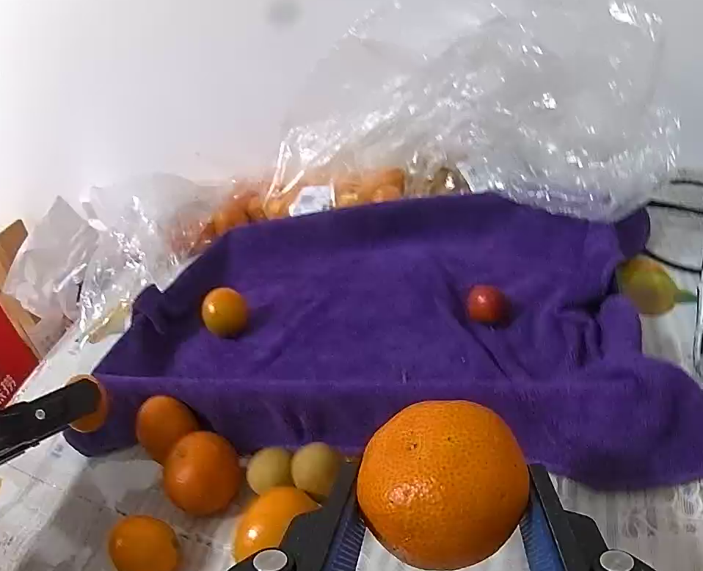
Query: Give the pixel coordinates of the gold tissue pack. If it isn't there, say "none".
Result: none
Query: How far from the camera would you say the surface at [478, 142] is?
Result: Around 0.356 metres.
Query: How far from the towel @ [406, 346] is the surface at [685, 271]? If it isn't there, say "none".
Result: Around 0.193 metres.
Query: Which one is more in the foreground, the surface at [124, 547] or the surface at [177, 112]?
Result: The surface at [124, 547].
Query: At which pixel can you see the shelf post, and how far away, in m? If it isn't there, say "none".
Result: none
